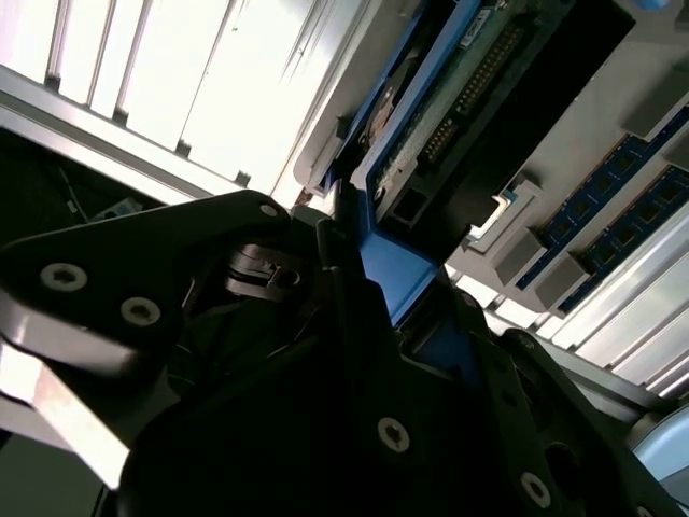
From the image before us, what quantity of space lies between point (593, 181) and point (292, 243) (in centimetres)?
21.7

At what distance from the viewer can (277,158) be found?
0.266 m

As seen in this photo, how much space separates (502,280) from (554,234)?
0.141 feet

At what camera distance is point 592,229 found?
10.75 inches

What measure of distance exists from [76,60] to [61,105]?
0.094ft

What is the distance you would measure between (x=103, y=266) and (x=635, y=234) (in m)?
0.285

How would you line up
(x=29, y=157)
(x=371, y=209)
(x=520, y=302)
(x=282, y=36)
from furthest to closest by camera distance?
(x=29, y=157) > (x=520, y=302) > (x=282, y=36) > (x=371, y=209)

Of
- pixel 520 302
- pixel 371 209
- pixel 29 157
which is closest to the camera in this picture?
pixel 371 209

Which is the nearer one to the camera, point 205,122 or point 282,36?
point 282,36

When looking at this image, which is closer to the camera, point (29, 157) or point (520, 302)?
point (520, 302)

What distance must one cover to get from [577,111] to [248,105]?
18.8 centimetres

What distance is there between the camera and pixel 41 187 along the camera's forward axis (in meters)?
1.172

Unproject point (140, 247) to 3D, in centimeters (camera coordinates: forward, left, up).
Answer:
(8.0, 3.8, 0.2)

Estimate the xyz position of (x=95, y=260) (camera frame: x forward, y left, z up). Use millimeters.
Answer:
(72, 42, -1)

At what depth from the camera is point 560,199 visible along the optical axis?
26.2 centimetres

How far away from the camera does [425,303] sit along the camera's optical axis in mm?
130

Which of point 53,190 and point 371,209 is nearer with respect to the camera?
point 371,209

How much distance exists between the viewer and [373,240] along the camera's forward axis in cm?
12.7

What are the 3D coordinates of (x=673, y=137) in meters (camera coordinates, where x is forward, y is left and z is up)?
(0.236, -0.185, 0.067)

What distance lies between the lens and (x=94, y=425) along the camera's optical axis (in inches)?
2.39

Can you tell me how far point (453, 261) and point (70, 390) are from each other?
0.828 feet

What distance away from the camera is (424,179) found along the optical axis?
0.390 ft

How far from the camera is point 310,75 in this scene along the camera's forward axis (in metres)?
0.241
